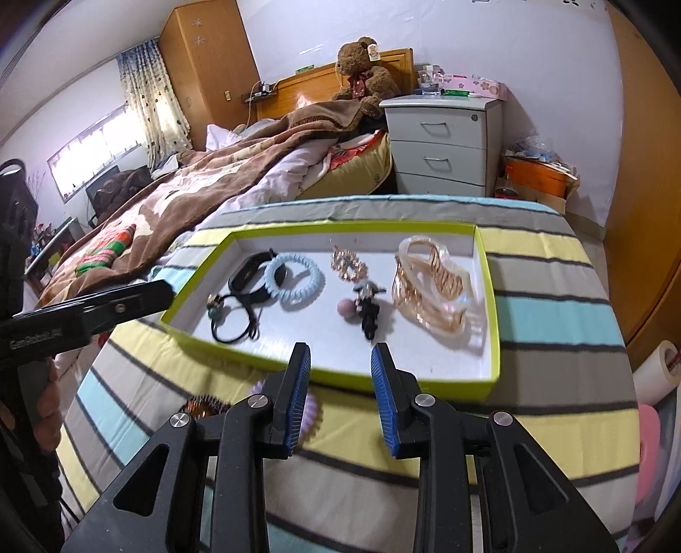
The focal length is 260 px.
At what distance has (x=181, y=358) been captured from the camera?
0.699 ft

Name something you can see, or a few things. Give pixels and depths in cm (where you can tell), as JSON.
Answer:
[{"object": "bed", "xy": [191, 191]}, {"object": "pink ball", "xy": [346, 308], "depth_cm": 19.9}]

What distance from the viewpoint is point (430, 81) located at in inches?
32.86

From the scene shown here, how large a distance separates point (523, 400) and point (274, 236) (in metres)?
0.284

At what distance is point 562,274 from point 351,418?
9.04 inches

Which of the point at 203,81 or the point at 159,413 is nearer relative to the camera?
the point at 159,413

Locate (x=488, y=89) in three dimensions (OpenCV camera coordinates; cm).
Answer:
(60.7, -79.5, 70.5)

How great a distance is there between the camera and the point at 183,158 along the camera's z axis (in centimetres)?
178.3

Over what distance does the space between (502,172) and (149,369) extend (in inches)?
49.30

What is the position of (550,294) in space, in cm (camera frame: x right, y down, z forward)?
(18.5, 0.8, 17.4)

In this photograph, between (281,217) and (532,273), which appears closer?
(532,273)

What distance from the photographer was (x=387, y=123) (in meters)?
0.851

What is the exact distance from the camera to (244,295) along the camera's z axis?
0.232m

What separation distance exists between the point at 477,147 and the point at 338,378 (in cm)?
88.5

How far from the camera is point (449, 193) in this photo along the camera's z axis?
900mm

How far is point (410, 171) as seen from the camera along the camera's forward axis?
37.28 inches

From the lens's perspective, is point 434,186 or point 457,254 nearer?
point 457,254

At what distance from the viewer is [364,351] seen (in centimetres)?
18.3
